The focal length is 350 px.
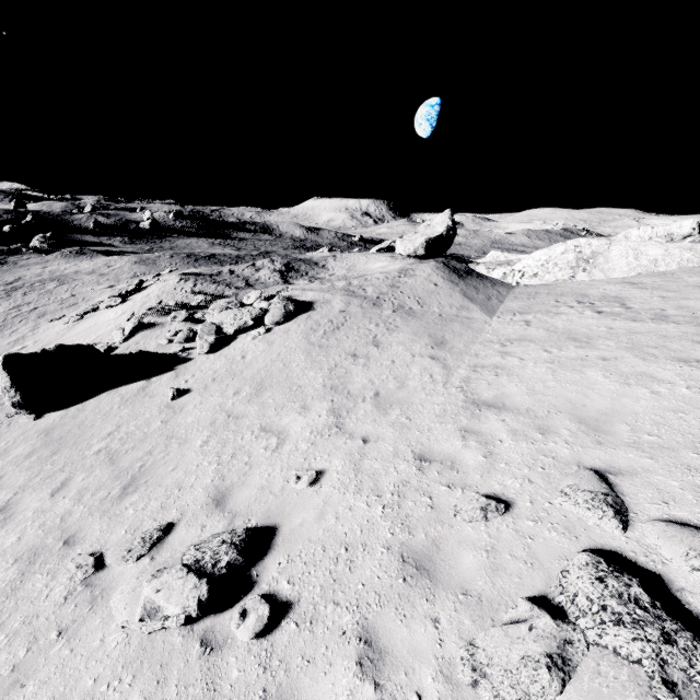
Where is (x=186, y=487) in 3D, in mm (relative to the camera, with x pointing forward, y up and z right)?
(7477, -2932, -3493)

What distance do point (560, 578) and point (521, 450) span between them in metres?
2.43

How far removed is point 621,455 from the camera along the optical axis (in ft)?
17.9

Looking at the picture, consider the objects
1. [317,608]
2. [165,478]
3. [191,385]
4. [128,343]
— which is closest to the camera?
[317,608]

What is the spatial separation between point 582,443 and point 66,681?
799cm

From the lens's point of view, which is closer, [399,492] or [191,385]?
[399,492]

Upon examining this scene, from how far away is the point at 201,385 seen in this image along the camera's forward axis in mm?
11766

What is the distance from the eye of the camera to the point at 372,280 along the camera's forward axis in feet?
65.0

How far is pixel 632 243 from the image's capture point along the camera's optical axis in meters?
15.6

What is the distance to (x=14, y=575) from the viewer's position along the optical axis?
6.12 metres

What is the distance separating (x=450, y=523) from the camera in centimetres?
509

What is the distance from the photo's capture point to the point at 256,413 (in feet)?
31.8

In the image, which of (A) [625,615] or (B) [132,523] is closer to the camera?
(A) [625,615]

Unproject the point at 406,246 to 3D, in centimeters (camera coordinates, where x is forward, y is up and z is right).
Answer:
(2292, 677, 369)

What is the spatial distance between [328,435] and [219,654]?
4233 millimetres

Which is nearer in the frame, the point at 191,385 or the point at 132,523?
the point at 132,523

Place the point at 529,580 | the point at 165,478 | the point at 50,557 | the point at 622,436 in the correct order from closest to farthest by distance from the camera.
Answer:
1. the point at 529,580
2. the point at 622,436
3. the point at 50,557
4. the point at 165,478

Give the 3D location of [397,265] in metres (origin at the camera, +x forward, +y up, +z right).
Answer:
(23.14, 5.60, 3.15)

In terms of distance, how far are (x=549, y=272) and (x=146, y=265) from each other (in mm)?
39956

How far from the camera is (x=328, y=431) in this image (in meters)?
8.07

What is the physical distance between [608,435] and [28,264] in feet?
185

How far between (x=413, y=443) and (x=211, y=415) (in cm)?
601

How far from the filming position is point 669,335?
874 cm
